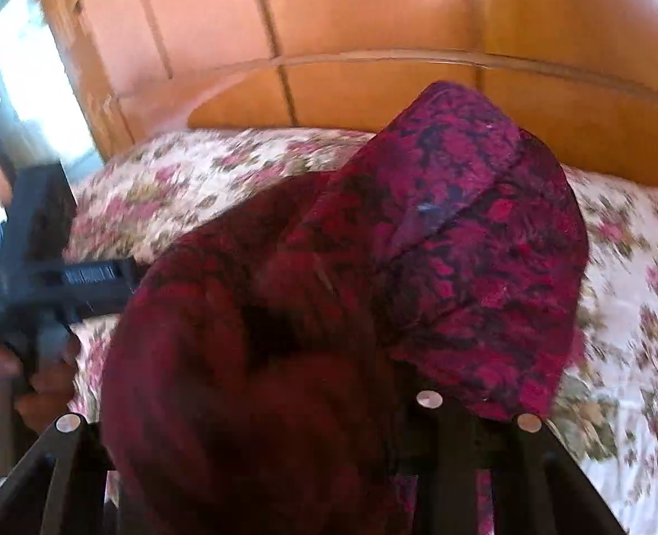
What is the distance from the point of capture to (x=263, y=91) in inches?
26.51

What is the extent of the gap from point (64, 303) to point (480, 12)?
58.4 centimetres

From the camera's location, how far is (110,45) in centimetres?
76.8

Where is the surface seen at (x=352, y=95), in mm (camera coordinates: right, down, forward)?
(49, -319, 591)

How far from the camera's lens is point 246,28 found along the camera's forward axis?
1.882ft

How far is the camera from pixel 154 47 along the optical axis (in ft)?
2.326

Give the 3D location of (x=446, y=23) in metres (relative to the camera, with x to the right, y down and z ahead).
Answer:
(0.191, -0.368, 0.412)

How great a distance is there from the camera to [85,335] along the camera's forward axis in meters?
0.312

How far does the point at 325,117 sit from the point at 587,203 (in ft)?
1.686

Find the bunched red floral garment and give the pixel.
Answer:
(351, 279)

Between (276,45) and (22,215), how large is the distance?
61.2 centimetres

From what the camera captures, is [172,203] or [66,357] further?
[172,203]

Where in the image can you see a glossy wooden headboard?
(407,94)

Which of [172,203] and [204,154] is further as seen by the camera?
[204,154]

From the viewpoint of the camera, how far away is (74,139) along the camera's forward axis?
1851 mm

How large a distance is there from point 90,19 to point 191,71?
551 millimetres

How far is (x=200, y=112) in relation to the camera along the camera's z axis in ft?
2.649

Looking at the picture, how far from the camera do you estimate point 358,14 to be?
1.529 feet

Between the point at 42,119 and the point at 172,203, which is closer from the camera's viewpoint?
the point at 172,203
